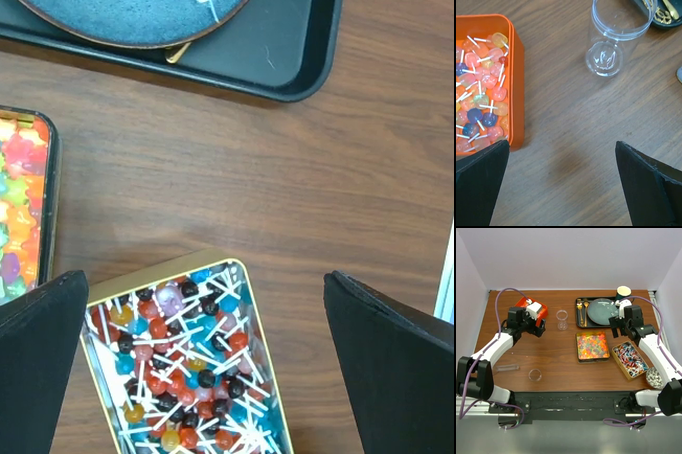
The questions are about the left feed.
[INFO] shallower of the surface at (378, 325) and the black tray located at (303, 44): The surface at (378, 325)
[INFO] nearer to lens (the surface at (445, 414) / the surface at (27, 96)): The surface at (445, 414)
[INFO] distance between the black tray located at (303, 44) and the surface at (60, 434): 35.5cm
